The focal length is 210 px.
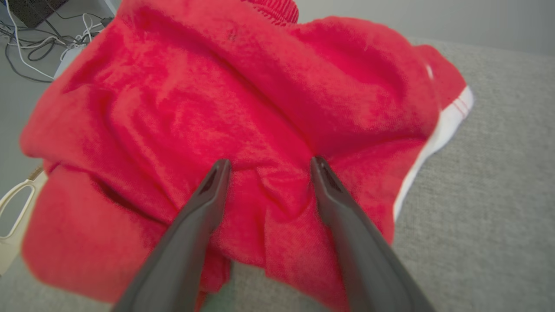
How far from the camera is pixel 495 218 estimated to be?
0.075 m

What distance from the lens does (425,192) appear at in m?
0.083

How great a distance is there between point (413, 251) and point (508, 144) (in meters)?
0.070

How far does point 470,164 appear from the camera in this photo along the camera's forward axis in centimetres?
8.6

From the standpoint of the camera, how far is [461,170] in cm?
8.5

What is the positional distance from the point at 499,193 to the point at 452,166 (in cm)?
2.0

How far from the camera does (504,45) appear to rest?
130 mm

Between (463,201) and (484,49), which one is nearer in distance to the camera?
(463,201)

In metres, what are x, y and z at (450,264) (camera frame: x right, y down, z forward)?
(0.061, 0.035, 0.070)

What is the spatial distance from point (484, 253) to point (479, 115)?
6.8 cm

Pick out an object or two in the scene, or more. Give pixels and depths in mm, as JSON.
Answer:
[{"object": "grey fabric tabletop", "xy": [498, 195], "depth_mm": 79}]

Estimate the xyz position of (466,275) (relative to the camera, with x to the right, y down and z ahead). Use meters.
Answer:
(0.065, 0.039, 0.067)

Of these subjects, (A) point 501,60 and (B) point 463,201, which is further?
(A) point 501,60

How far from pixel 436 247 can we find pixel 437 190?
0.023 metres

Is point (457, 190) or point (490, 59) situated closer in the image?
point (457, 190)

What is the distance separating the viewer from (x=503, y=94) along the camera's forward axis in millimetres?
103

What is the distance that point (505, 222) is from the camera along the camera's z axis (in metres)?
0.073

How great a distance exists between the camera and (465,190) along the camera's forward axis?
0.081 metres
